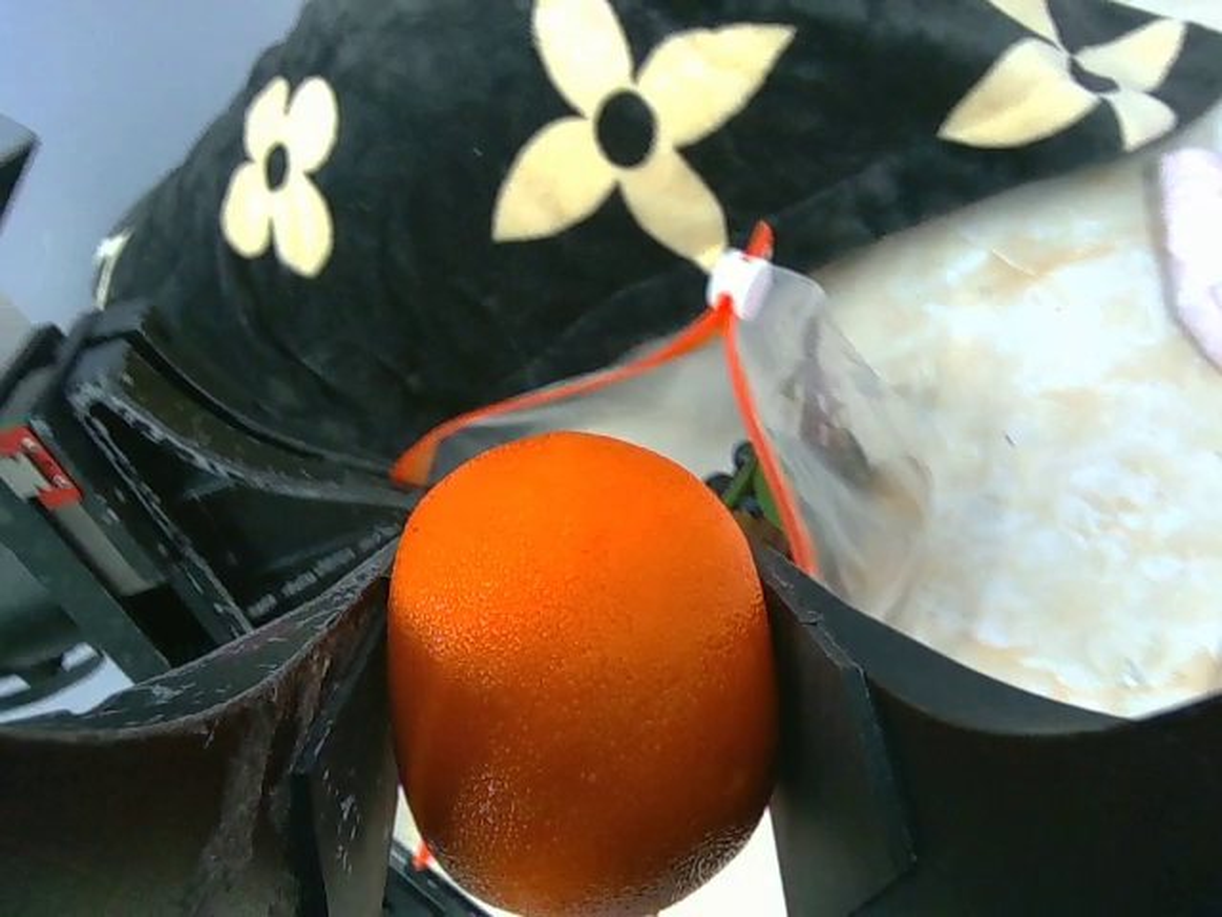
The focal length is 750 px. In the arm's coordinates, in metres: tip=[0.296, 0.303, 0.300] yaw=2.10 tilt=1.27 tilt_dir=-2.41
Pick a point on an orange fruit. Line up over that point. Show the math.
Orange fruit: at (583, 682)
Going straight down, the gripper lands at: (592, 566)
Error right in the picture ~ 0.025 m
Error up in the picture ~ -0.025 m
Picture right, in the arm's axes = (cos(yaw), sin(yaw)) = (cos(2.10), sin(2.10)) = (-0.505, 0.863)
Picture up, in the arm's axes = (-sin(yaw), cos(yaw)) = (-0.863, -0.505)
Move = error right * picture right + error up * picture up = 0.025 * (-0.505, 0.863) + (-0.025) * (-0.863, -0.505) = (0.009, 0.034) m
Target = tip + move = (0.296, 0.303) + (0.009, 0.034) = (0.305, 0.337) m
Distance to move = sqrt(0.009**2 + 0.034**2) = 0.035 m
Lined up before moving (within 0.02 m)? 0.035 >= 0.02, so no
